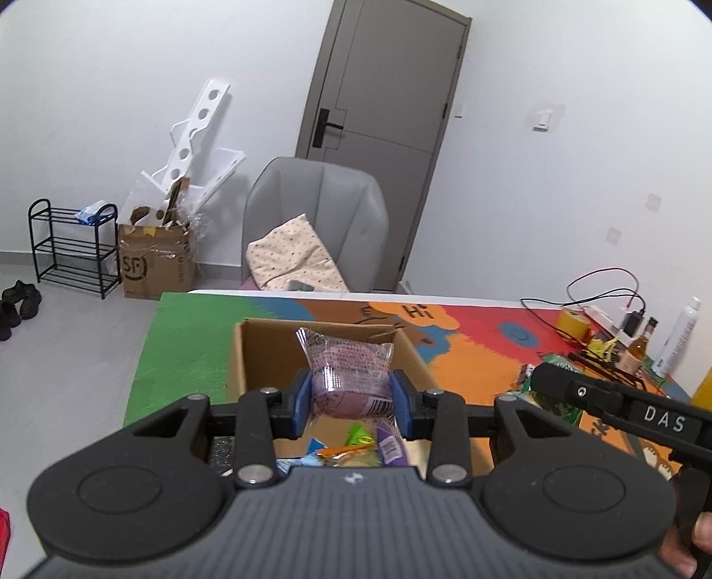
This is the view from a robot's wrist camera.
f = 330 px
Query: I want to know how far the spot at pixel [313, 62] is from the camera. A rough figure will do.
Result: ~1493 mm
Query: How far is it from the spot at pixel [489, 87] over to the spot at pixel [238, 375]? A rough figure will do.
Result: ~1926 mm
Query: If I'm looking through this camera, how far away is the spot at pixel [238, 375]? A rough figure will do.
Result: ~204 mm
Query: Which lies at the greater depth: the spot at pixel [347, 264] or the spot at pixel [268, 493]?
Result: the spot at pixel [347, 264]
